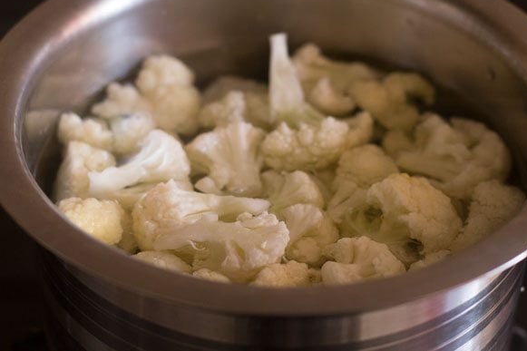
1. What's the biggest dimension of the white cauliflower floret @ 185,211? Tell me briefly.
0.051 metres.
2. Give the true size of the cauliflower stalk @ 143,166 along its longest axis. Answer in a sentence.
I'd put the cauliflower stalk @ 143,166 at 0.042 metres.
3. Guess how far the cauliflower stalk @ 143,166 is from the lens. Tell me briefly.
0.536 metres or so.
